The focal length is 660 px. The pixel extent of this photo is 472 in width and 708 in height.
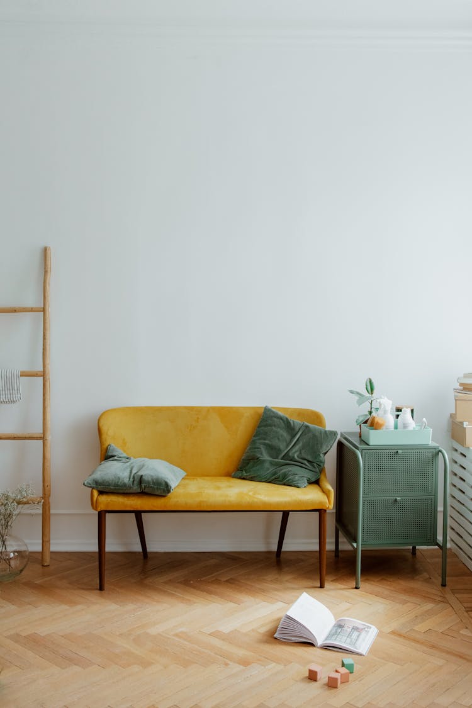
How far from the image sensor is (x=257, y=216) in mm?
3877

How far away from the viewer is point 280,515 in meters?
3.93

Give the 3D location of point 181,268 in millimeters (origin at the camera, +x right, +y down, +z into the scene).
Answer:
(-322, -506, 3873)

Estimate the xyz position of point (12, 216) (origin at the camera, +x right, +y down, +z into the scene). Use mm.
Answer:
(-1304, -802, 3830)

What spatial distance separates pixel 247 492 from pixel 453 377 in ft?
4.96

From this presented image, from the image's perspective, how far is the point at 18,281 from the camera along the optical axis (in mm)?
3846

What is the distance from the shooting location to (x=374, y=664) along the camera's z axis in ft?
8.45

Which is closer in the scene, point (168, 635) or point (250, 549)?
point (168, 635)

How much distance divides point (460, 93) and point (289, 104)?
1023 millimetres

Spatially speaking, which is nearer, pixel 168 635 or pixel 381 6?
pixel 168 635

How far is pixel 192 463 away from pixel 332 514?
913 millimetres

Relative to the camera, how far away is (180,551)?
12.8 feet

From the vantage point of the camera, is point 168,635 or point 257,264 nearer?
point 168,635

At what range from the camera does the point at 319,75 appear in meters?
3.86

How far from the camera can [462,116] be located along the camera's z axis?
3.90 metres

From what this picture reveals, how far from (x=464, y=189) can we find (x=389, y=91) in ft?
2.39

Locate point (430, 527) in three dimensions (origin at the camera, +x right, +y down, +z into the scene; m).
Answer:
(1.04, 0.93, 3.52)

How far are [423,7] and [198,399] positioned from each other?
8.32ft

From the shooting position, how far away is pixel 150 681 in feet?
8.02

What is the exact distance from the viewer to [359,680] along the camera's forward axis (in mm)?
2461

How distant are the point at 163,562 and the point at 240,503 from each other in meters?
0.75
